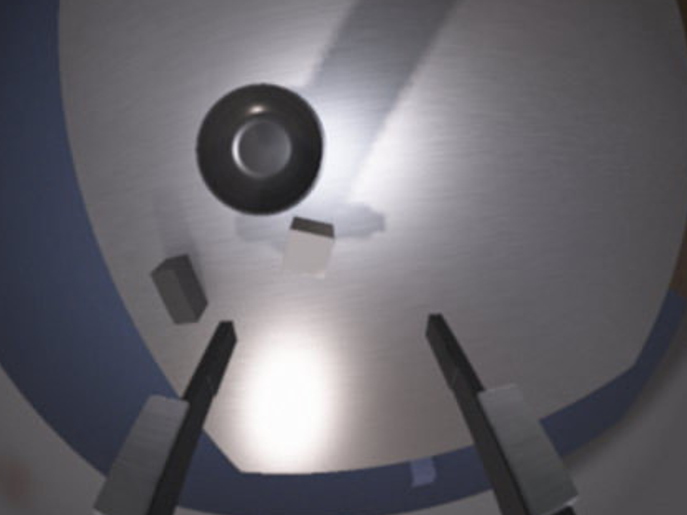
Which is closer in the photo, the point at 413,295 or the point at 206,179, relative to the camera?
the point at 206,179

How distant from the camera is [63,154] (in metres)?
0.861

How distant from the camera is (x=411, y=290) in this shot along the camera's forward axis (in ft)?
1.000

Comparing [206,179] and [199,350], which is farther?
[199,350]

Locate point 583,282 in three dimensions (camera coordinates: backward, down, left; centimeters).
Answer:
(-32.7, 4.1, -35.6)

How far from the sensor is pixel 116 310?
1.237 meters

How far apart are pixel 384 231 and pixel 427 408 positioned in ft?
1.007

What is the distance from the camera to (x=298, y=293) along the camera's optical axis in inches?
11.73

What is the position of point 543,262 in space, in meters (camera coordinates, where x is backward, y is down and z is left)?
(-0.305, 0.009, -0.252)

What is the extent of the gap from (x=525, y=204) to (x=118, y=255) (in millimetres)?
465

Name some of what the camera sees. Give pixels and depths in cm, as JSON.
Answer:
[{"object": "cube", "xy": [308, 247], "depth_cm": 23.6}, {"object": "bowl", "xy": [262, 149], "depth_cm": 23.1}, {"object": "block", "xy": [179, 288], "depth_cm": 24.8}]

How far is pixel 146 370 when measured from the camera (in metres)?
1.432

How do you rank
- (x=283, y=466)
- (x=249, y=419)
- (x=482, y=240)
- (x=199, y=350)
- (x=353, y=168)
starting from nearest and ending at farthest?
(x=353, y=168) < (x=482, y=240) < (x=199, y=350) < (x=249, y=419) < (x=283, y=466)

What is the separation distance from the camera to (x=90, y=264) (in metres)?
1.111

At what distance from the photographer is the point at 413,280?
0.984 feet

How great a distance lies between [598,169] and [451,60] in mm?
242

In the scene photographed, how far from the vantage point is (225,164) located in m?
0.229

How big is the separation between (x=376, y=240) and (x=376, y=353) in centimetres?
14.7
